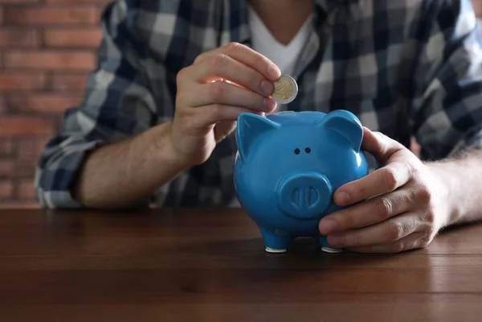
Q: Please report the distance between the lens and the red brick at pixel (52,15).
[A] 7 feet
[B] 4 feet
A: A
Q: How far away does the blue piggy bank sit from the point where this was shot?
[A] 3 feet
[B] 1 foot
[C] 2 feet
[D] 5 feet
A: A
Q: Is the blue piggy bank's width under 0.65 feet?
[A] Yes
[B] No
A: A
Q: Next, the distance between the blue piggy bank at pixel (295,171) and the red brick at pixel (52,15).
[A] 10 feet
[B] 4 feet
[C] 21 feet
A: B
